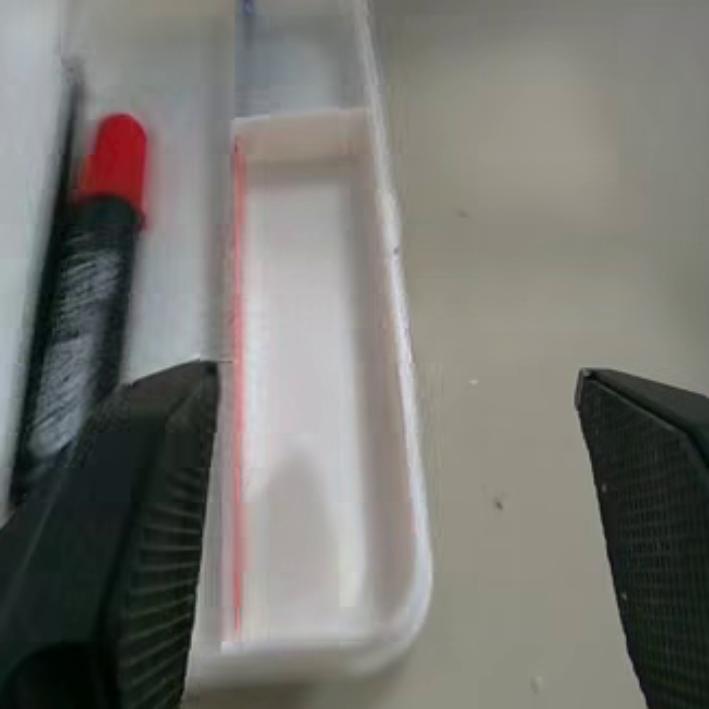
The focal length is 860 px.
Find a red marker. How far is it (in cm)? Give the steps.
Position in the image: (81, 372)
Edge pixels: (53, 300), (127, 315)
Span in pixels = sqrt((127 - 53)**2 + (315 - 300)**2) = 76 px
Physical span ~ 1.7 cm
Distance from the camera = focal length * physical span / span in pixels = 860 * 1.7 / 76 = 19.2 cm
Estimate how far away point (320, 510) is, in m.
0.175
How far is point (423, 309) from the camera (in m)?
0.204
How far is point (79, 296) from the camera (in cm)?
18.7
